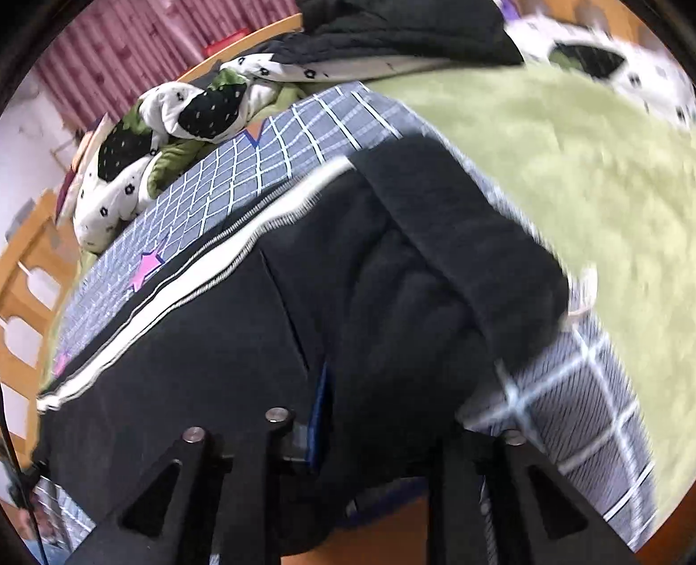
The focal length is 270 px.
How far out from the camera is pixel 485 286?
0.300 ft

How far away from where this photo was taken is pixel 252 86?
486 mm

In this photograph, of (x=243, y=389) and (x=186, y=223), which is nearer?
(x=243, y=389)

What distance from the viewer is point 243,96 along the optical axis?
476 mm

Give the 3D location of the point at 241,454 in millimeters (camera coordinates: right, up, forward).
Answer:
(-30, -47, 60)

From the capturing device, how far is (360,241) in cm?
13.0

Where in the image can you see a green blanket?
(595, 160)

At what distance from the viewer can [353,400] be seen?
0.302 ft

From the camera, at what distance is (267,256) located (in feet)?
0.56

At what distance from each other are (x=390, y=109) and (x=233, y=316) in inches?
11.05

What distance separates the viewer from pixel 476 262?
0.318 feet

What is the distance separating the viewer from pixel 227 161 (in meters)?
0.41

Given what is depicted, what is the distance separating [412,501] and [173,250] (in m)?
0.37

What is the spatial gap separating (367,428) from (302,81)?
637mm

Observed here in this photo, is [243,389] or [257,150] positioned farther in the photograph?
[257,150]

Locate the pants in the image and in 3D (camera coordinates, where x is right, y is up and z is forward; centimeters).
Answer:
(243, 347), at (-6.0, -3.7, 14.8)

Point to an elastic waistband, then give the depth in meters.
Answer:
(462, 239), 0.104 meters

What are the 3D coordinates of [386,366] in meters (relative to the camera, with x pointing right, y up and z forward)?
(0.013, -0.029, 0.093)

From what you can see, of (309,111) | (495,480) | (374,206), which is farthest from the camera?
(309,111)

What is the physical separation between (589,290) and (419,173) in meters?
0.11
